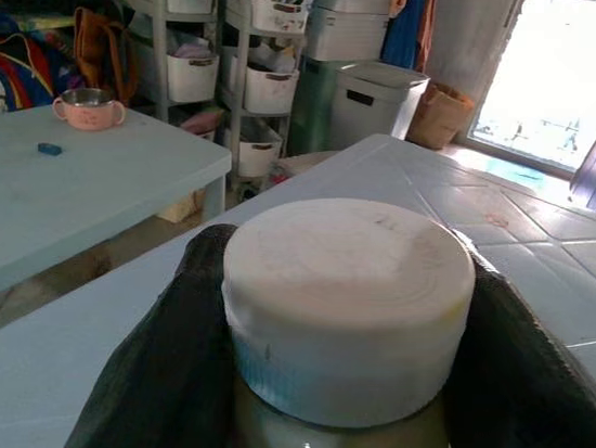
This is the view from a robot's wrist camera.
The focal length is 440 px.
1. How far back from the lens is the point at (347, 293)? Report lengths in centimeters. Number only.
6
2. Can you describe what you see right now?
I see a bottle with a white cap up close between dark gripper fingers, with tables, shelves of white baskets and a bright window behind it.
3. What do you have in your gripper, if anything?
I'm holding a container with a white screw cap.
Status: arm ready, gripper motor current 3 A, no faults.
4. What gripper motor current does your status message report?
The gripper motor current is 3 A.
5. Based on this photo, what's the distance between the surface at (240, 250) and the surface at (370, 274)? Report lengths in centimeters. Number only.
2
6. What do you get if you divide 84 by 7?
It's 12.
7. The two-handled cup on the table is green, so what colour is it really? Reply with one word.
Pink
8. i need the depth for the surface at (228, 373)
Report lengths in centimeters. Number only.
6
